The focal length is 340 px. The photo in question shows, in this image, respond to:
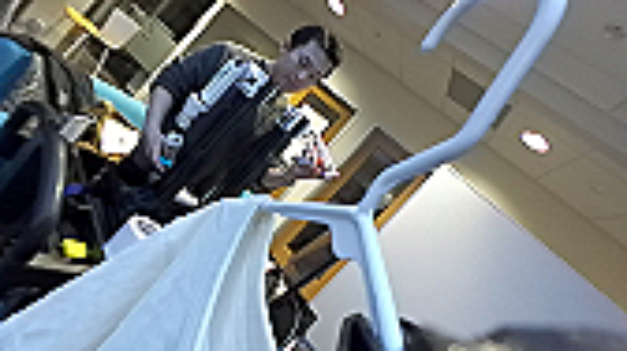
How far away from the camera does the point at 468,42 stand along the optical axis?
99.73 inches

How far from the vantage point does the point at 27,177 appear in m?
0.818

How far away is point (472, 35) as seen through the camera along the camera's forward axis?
2.535 metres

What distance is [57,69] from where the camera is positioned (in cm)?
150.5

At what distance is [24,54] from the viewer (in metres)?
1.420

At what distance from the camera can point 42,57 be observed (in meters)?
1.469
